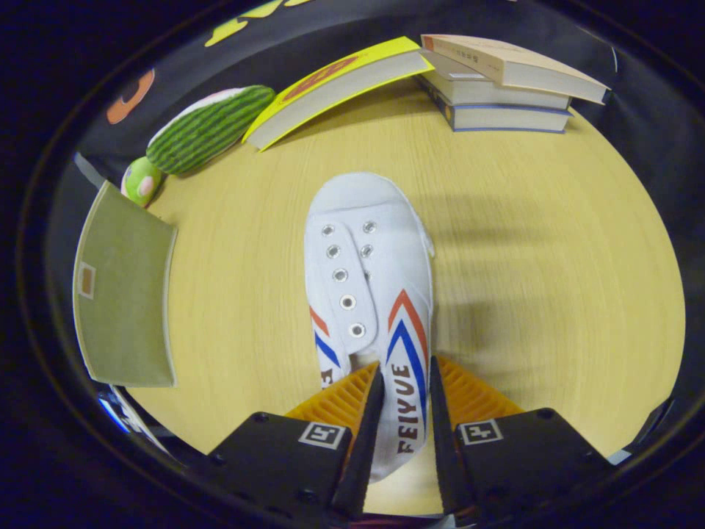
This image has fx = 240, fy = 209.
Farther one, the spot at (x=564, y=156) or the light wooden bench @ (x=523, y=294)?
Answer: the spot at (x=564, y=156)
For this image, is the camera closer to the spot at (x=450, y=232) or not, when compared with the spot at (x=393, y=441)?
Answer: no
The spot at (x=444, y=181) or the spot at (x=557, y=309), farther from camera?
Answer: the spot at (x=444, y=181)
How far is the white canvas shoe @ (x=371, y=279) from me, looking through this camera, in cm?
Answer: 13.3 cm
The spot at (x=500, y=294) — depth, in cm?
Answer: 14.3 cm
What is the distance between the camera and the spot at (x=597, y=299), in cm?
Answer: 11.1 cm
